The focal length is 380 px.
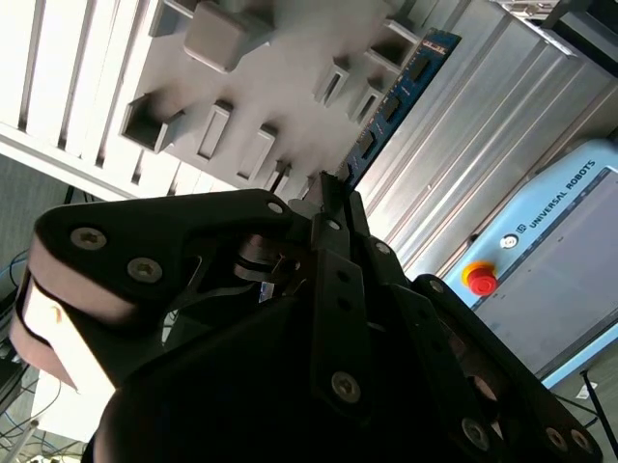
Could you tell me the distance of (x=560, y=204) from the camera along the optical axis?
0.367 meters

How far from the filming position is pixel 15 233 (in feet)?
4.771

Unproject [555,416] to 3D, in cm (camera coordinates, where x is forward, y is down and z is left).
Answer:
(8.9, 4.4, -5.8)

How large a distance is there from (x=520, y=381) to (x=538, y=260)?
1.214 feet

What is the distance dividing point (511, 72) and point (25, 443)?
2.405 m

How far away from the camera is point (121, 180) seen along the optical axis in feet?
1.355

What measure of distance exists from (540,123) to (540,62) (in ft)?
0.187

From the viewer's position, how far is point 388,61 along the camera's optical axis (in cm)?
30.1

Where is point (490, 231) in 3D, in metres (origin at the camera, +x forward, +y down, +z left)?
(0.389, 0.004, -0.186)

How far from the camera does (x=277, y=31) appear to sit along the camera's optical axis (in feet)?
1.069

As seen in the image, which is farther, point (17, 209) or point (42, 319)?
point (17, 209)

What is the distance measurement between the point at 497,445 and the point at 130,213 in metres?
0.090

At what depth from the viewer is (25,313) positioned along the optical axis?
8.4 cm

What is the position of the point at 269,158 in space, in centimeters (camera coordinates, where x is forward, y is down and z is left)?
(38.5, -7.0, 3.8)

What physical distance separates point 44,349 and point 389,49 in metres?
0.314

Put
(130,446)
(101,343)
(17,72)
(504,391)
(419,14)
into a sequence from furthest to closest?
1. (17,72)
2. (419,14)
3. (504,391)
4. (101,343)
5. (130,446)

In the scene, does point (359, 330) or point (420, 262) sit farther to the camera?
point (420, 262)

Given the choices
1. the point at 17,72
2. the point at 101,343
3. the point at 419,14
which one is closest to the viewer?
the point at 101,343

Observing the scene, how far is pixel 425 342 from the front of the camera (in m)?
0.087

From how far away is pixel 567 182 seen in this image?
0.356 meters

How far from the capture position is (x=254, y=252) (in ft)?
0.383

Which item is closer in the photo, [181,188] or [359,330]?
[359,330]

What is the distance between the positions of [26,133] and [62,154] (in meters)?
0.038
